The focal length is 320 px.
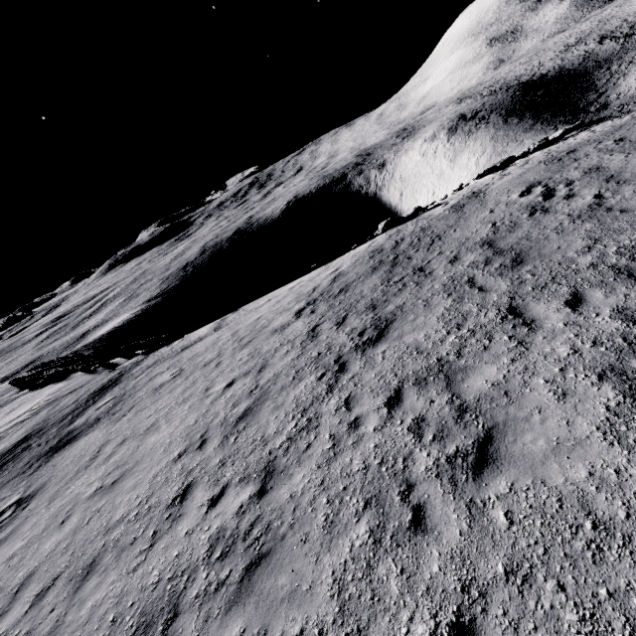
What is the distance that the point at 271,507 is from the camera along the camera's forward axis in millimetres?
5699

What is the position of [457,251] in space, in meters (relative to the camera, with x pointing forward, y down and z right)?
(10.51, -2.18, 4.61)

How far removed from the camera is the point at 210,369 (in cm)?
1195

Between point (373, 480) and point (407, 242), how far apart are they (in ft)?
33.8

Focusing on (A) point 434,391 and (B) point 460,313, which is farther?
(B) point 460,313

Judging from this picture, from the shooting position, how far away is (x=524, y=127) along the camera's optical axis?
58.6m

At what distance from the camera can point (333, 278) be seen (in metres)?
13.8

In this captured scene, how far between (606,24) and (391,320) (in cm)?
11960

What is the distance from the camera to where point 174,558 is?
5.75m

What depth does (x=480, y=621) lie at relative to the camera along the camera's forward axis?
132 inches

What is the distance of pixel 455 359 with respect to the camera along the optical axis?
6.59 meters

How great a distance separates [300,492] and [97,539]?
5.17 m

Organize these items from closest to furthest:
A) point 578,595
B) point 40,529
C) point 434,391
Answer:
1. point 578,595
2. point 434,391
3. point 40,529

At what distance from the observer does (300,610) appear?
4188 mm

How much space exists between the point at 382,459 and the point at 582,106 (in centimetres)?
7718

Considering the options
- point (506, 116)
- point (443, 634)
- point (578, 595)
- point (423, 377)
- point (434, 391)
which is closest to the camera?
point (578, 595)

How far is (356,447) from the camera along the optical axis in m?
5.91

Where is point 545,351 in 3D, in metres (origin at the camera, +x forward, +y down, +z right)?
(5.74, 0.60, 4.10)

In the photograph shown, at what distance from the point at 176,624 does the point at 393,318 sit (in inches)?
296

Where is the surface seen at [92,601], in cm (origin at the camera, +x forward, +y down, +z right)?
(580, 518, -411)

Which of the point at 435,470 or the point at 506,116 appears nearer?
the point at 435,470

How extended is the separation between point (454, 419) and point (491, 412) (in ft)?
1.92

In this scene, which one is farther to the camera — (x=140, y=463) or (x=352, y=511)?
(x=140, y=463)
